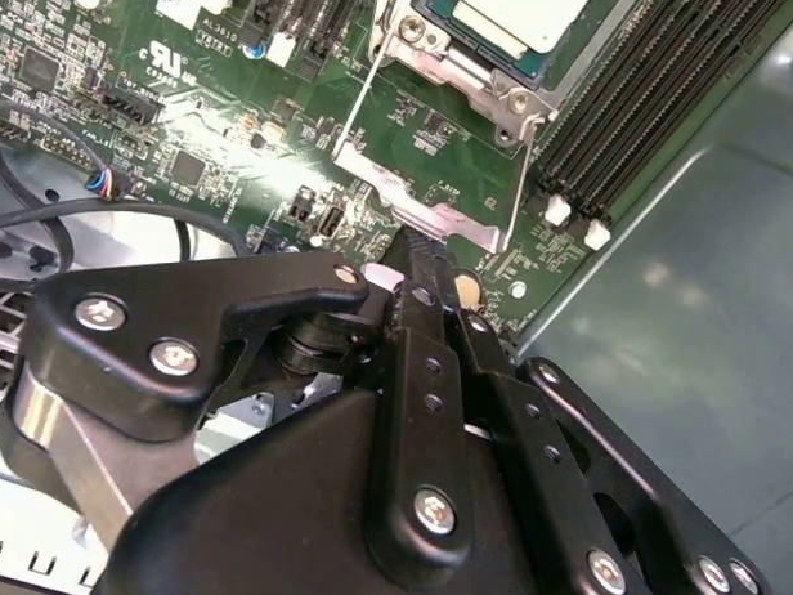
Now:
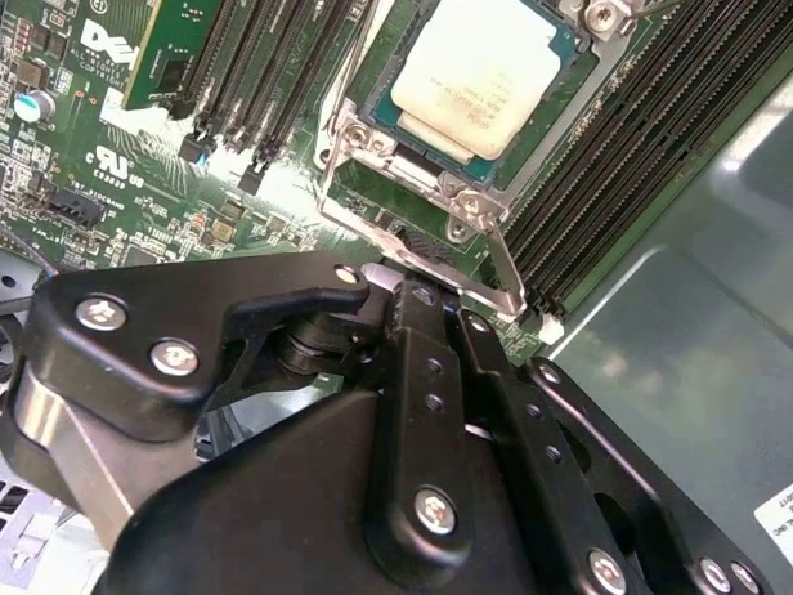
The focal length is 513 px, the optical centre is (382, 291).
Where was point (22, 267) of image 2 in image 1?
[67, 178]
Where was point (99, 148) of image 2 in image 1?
[154, 44]
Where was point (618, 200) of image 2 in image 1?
[666, 101]
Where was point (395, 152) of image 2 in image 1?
[449, 46]
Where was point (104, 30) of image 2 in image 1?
out of view
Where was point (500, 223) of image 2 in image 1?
[548, 124]
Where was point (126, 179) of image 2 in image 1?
[179, 77]
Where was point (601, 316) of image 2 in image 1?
[644, 227]
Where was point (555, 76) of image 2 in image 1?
out of view
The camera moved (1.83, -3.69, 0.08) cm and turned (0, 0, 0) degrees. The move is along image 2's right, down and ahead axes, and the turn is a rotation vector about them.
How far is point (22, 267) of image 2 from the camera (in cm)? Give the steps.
Match in image 1: (67, 178)
Lens distortion: small
With the camera's turn undone = (67, 178) rotated by (0, 0, 0) degrees = (67, 178)
Parallax in y = 178 - 267 = -89 px
Pixels from centre = 178 - 291 = -113 px
Depth = (focal length · move down - pixels from centre · move ahead) / parallax = (513 · (-3.69) - (-113) · 0.08) / (-89) = (-1892.97 - (-9.04)) / (-89) = -1883.93 / (-89) = 21.2 cm
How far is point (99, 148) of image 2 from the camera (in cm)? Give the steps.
Match in image 1: (154, 44)
Lens distortion: small
With the camera's turn undone = (154, 44) rotated by (0, 0, 0) degrees = (154, 44)
Parallax in y = 44 - 148 = -104 px
Pixels from centre = 44 - 291 = -247 px
Depth = (focal length · move down - pixels from centre · move ahead) / parallax = (513 · (-3.69) - (-247) · 0.08) / (-104) = (-1892.97 - (-19.76)) / (-104) = -1873.21 / (-104) = 18.0 cm
